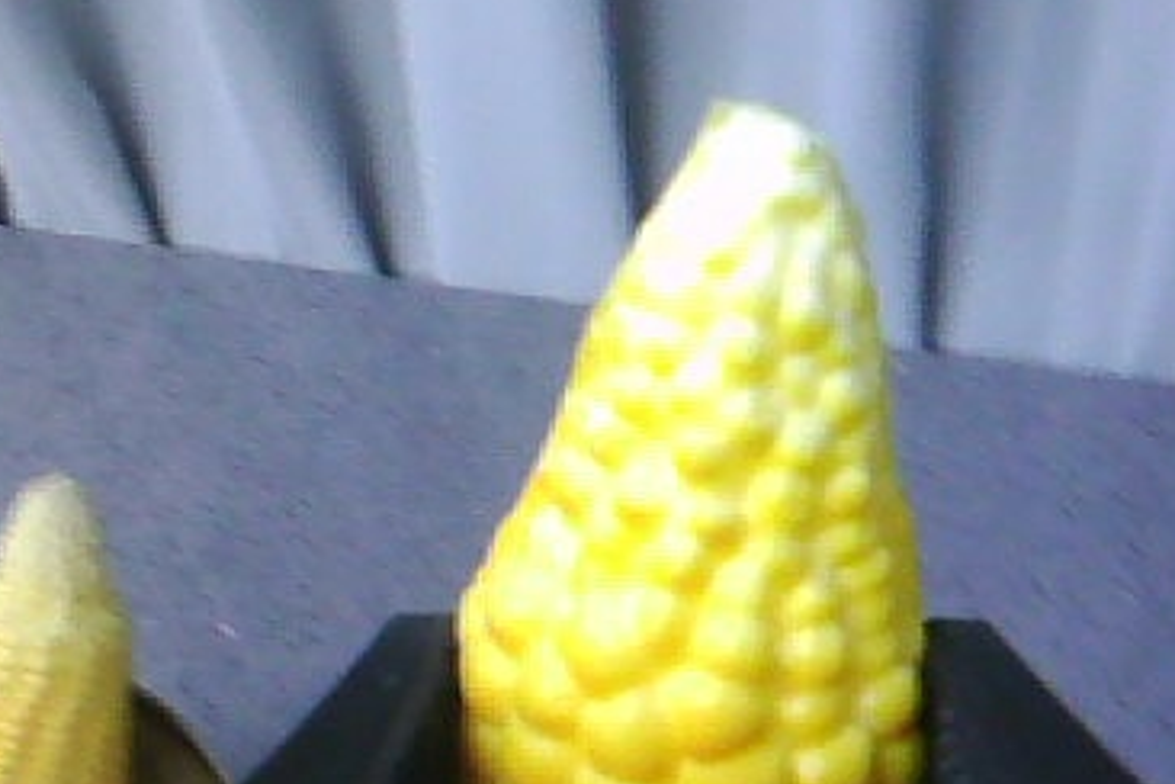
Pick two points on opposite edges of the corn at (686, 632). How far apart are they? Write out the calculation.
Real size: about 3.1 cm
Edge pixels: (460, 632), (919, 632)
Apparent size = 919 - 460 = 459 px
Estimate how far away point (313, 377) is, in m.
0.696
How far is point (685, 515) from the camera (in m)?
0.098
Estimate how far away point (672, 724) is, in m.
0.096
